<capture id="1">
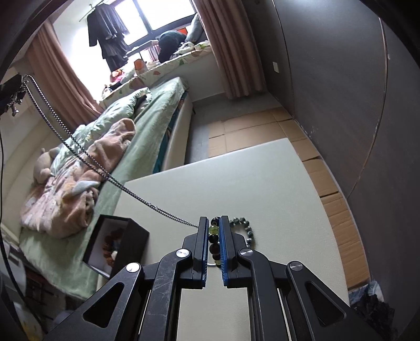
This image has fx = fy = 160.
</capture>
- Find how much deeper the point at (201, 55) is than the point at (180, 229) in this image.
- 975mm
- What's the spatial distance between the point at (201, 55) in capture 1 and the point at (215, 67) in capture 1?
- 201mm
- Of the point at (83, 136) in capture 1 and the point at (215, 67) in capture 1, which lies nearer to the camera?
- the point at (83, 136) in capture 1
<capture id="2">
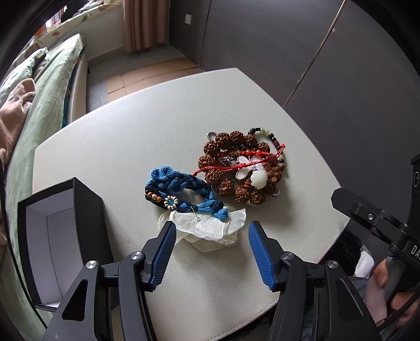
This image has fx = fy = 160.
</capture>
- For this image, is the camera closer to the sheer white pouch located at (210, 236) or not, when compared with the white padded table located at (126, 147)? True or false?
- true
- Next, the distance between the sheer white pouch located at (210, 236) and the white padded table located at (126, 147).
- 148mm
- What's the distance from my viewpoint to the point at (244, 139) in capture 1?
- 1089mm
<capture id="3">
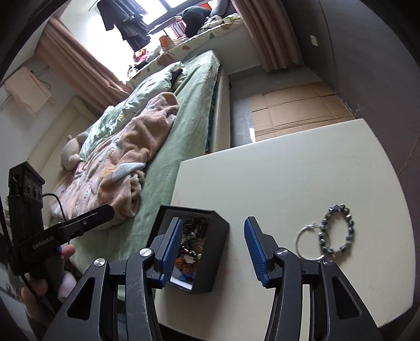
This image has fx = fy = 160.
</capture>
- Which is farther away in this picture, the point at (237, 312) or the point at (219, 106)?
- the point at (219, 106)
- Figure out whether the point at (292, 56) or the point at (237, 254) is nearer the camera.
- the point at (237, 254)
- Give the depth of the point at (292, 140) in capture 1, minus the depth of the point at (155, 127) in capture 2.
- 727mm
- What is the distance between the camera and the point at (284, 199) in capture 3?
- 227mm
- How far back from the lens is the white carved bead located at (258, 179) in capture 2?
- 152mm
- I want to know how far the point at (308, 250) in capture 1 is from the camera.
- 172mm
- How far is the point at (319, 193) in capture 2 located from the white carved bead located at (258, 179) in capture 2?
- 116mm
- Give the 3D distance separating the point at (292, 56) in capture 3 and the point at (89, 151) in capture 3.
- 1974mm
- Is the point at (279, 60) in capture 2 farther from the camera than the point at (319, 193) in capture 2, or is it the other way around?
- the point at (279, 60) in capture 2
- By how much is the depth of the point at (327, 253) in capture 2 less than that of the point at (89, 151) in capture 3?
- 838mm
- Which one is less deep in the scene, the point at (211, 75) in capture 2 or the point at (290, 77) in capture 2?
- the point at (211, 75) in capture 2
